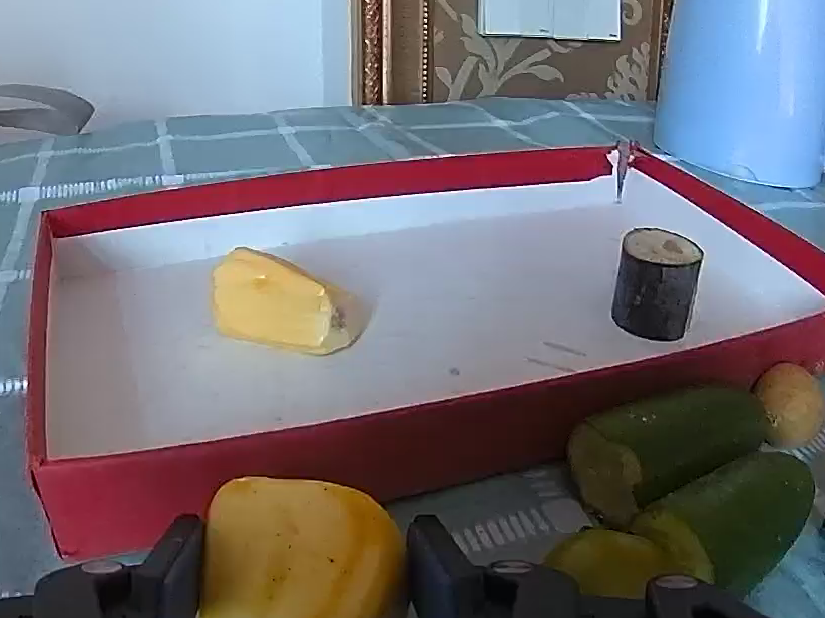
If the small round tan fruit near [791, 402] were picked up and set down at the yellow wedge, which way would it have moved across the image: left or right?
Left.
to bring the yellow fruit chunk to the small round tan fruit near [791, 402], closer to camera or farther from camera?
Farther.
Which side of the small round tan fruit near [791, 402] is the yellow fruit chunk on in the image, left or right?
Left.
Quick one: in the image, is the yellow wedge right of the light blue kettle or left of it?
Left.
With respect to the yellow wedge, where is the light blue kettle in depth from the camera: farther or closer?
Farther.
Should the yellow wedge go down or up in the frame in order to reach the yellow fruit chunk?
Down.
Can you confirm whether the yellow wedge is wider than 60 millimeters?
Nope.
